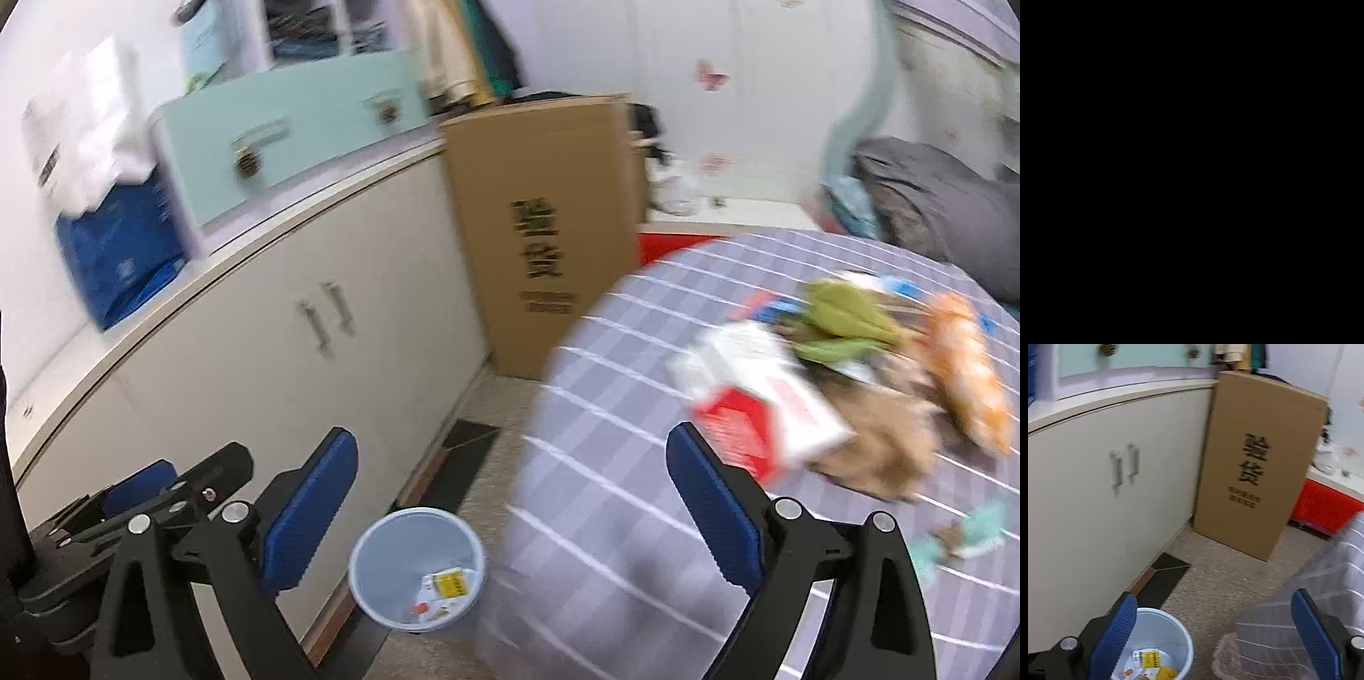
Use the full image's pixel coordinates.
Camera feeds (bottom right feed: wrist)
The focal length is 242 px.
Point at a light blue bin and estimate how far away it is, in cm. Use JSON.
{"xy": [1168, 626], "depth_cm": 65.4}
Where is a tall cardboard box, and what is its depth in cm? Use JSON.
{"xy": [1258, 457], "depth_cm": 94.2}
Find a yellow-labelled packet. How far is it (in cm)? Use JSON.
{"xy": [1150, 657], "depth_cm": 72.4}
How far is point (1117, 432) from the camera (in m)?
0.513
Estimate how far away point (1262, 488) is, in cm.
101.8
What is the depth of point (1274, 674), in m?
0.378
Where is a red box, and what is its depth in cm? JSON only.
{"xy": [1325, 508], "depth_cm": 130.7}
